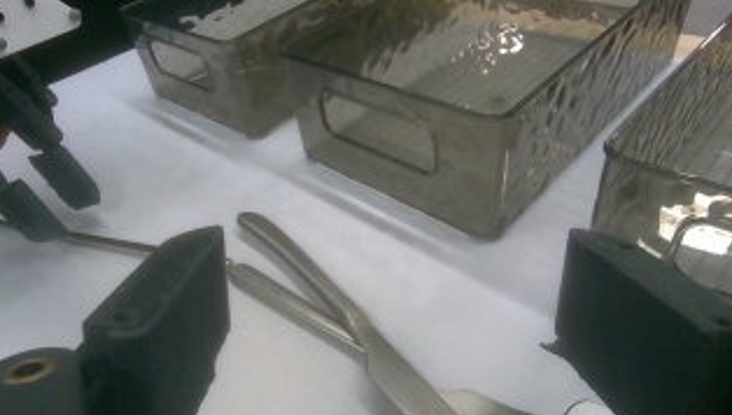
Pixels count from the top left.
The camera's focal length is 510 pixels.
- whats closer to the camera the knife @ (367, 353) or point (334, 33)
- The knife @ (367, 353).
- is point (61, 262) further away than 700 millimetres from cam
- Nope.
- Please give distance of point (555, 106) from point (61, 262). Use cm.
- Roughly 29.3 centimetres.
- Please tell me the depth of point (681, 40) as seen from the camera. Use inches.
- Roughly 16.5 inches.
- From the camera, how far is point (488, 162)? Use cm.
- Roughly 23.9 centimetres.
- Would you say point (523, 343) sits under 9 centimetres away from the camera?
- Nope.
